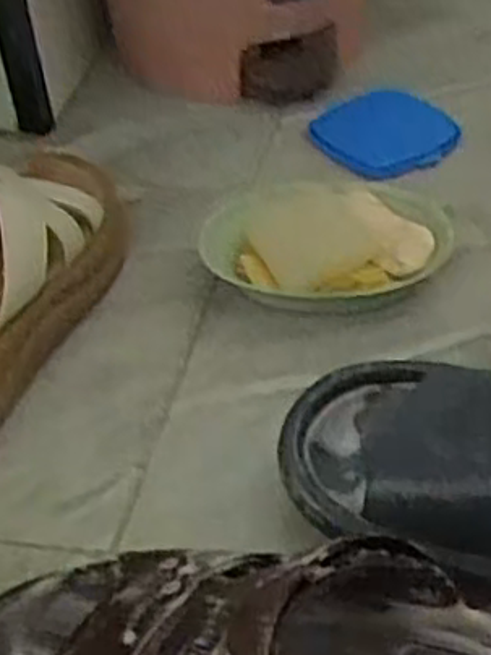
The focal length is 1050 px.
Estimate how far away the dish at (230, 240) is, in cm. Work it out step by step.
Edge pixels: (196, 243), (457, 243)
True size ≈ 16.1 cm
Size in pixels = 457 - 196 = 261 px
Depth = focal length * true size / size in pixels = 1050 * 16.1 / 261 = 64.8 cm
